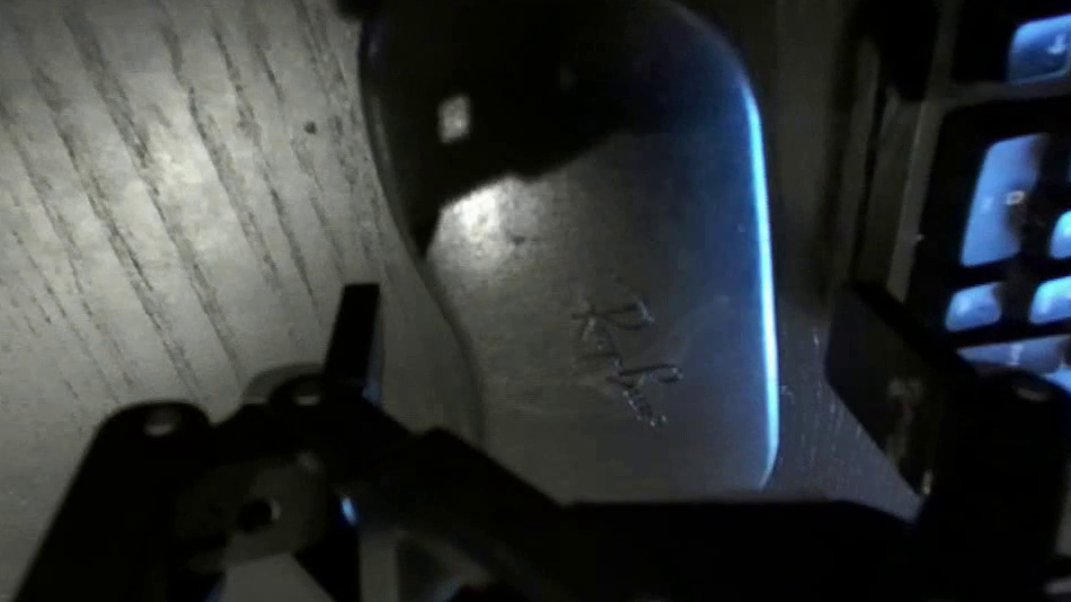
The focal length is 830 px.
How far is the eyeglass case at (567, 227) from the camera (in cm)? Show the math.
Real size: about 7.4 cm
Endpoints: (413, 253), (767, 194)
Size in pixels = sqrt((767 - 413)^2 + (253 - 194)^2) = 359 px
Depth = focal length * real size / size in pixels = 830 * 7.4 / 359 = 17.1 cm
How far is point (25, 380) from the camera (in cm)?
21.9
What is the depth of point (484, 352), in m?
0.189
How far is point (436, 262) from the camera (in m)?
0.175
